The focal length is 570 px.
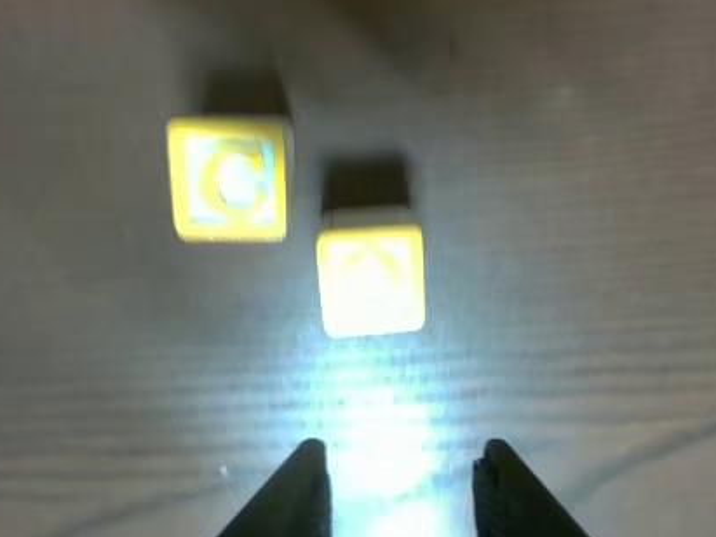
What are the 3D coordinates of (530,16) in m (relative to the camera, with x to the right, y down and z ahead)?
(0.053, -0.077, 0.169)

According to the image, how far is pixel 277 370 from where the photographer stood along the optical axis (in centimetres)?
20.2

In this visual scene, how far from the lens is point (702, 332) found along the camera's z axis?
201 millimetres

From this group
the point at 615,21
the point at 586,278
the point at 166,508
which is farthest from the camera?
the point at 166,508

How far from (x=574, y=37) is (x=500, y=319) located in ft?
0.312

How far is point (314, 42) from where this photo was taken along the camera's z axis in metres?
0.171

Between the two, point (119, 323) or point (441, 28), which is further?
point (119, 323)

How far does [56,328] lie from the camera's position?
0.195 meters

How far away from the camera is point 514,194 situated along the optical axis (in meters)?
0.185

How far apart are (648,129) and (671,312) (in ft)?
0.221

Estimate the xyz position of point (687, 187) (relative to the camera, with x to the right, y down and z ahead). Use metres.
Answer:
(0.112, -0.028, 0.185)

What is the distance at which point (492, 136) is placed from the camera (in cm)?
17.9

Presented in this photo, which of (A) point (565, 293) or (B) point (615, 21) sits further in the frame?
(A) point (565, 293)

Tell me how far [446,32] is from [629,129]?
0.223 ft

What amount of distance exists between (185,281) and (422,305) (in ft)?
0.264

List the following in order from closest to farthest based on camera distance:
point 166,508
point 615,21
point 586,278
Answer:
point 615,21
point 586,278
point 166,508

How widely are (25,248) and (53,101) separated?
0.156 feet

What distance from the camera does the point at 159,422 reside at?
206mm

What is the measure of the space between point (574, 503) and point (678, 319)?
0.085 m

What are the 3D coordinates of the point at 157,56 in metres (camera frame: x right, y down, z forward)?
(-0.059, -0.063, 0.172)

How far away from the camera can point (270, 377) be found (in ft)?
0.663

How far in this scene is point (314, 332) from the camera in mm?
198

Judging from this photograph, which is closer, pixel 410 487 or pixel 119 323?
pixel 119 323
